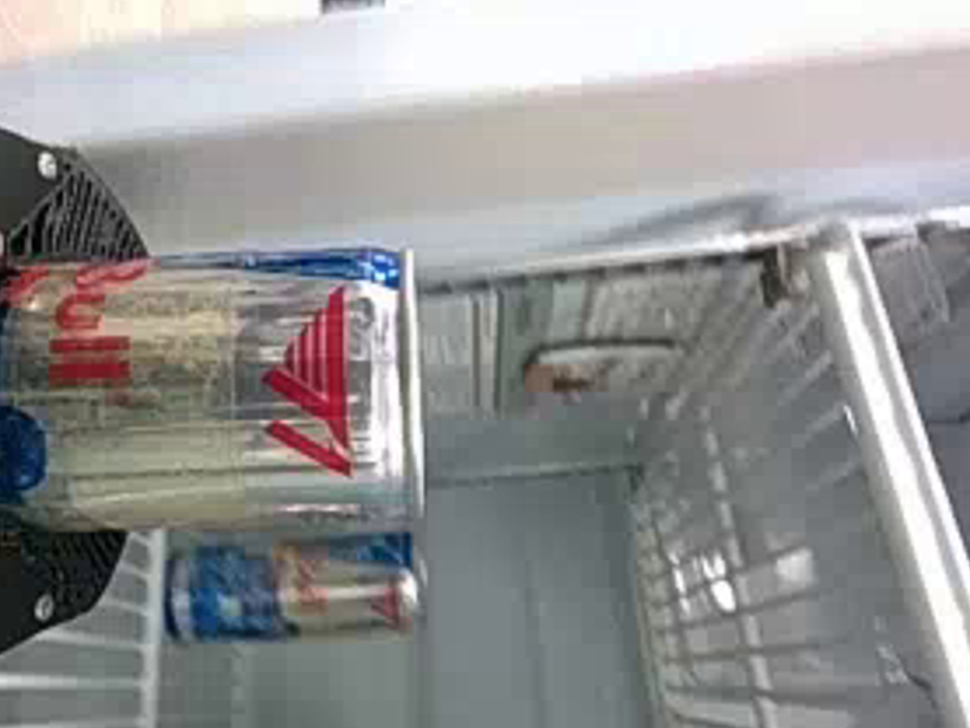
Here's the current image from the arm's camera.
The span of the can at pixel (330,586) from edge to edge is 5 cm.
